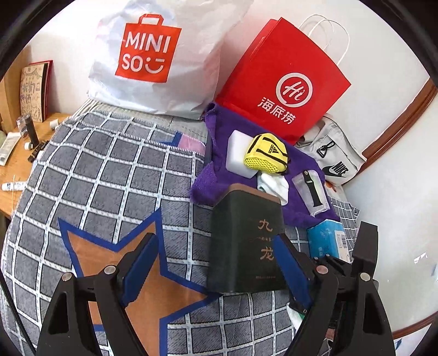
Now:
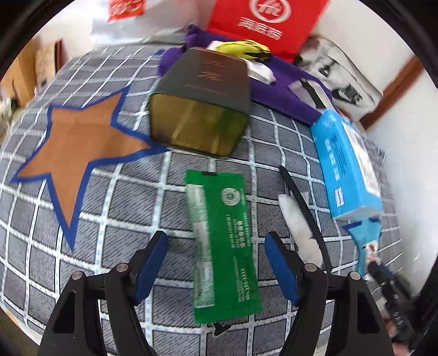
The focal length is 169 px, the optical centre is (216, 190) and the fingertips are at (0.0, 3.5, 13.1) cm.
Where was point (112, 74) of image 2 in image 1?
[132, 177]
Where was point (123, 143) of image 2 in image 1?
[183, 294]
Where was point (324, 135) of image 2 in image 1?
[318, 242]
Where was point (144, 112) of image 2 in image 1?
[193, 261]
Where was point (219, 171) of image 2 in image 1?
[254, 303]
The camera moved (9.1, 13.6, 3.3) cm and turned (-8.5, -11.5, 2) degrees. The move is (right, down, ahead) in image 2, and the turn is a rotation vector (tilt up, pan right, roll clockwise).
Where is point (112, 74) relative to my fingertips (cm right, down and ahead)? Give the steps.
Match in image 1: (132, 177)
Lens distortion: too large to triangulate
Depth ~ 17.6 cm
Right of the camera ~ -15.9 cm
Down from the camera ~ -17.9 cm
Offset = (right, down, depth) - fingertips = (-15.9, -17.9, 17.6) - (0.0, 3.5, 13.1) = (-15.9, -21.4, 4.5) cm
Between the fingers? no
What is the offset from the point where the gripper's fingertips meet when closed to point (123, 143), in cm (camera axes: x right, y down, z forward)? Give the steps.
Match in image 1: (183, 294)
Lens distortion: too large to triangulate
Depth ~ 14.1 cm
Right of the camera ~ -8.9 cm
Down from the camera ~ -4.6 cm
Offset = (right, down, depth) - fingertips = (-8.9, -4.6, 14.1) - (0.0, 3.5, 13.1) = (-8.9, -8.1, 1.0) cm
Between the fingers? no
